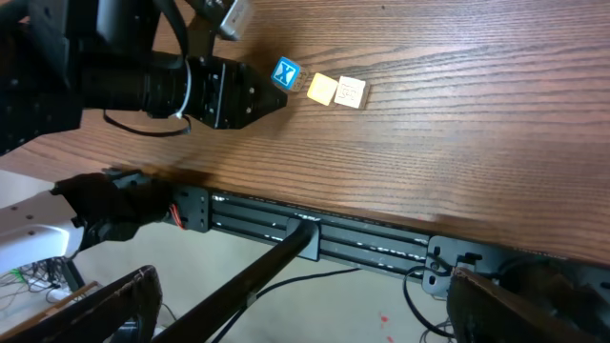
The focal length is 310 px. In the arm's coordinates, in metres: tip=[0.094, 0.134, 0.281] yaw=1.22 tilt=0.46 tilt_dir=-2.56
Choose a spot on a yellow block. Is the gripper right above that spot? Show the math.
Yellow block: at (320, 93)
Going straight down, the gripper lands at: (396, 164)
Offset right in the image ~ -0.087 m
Offset up in the image ~ 0.081 m
Image right, in the arm's axes = (cos(yaw), sin(yaw)) = (cos(1.22), sin(1.22)) = (0.344, 0.939)
Image up, in the arm's axes = (-sin(yaw), cos(yaw)) = (-0.939, 0.344)
Move = offset right * image right + offset up * image up = -0.087 * (0.344, 0.939) + 0.081 * (-0.939, 0.344) = (-0.106, -0.054) m
Target = tip + move = (0.094, 0.134) + (-0.106, -0.054) = (-0.012, 0.080) m
Distance to move = sqrt((-0.106)**2 + (-0.054)**2) = 0.119 m
Lined up (within 0.02 m)? 0.119 >= 0.02, so no
